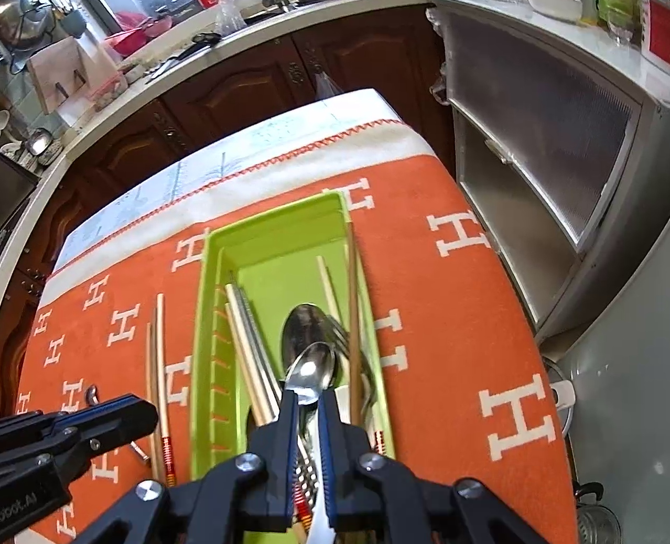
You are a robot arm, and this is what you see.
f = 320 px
Euclidean the lime green utensil tray at [263, 227]–point [523, 182]: 62 cm
the lime green utensil tray at [263, 227] or the white-handled spoon at [313, 369] farther away: the lime green utensil tray
real distance the kitchen counter at [201, 49] to the large spoon at [303, 324]: 84 cm
point [428, 155] to point [554, 454] straight line: 29 cm
viewer distance to the large spoon at [303, 324]: 20 cm
closer: point [428, 155] or the kitchen counter at [201, 49]: point [428, 155]
straight-line distance point [131, 71] to the white-handled spoon at [313, 369]: 132 cm
